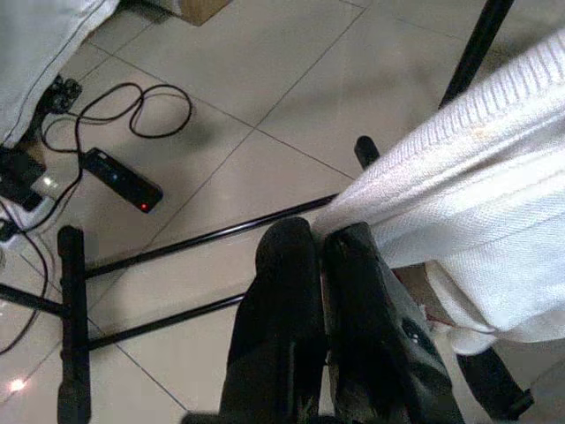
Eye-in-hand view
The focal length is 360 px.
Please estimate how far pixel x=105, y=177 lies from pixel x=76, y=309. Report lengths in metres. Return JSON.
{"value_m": 0.307}
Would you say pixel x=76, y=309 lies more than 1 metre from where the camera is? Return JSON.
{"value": false}
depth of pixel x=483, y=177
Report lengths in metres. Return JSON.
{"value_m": 0.071}
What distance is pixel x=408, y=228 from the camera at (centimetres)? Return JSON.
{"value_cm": 8.3}
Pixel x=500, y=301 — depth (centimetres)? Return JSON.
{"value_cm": 11.4}
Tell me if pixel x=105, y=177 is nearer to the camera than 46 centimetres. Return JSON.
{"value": false}
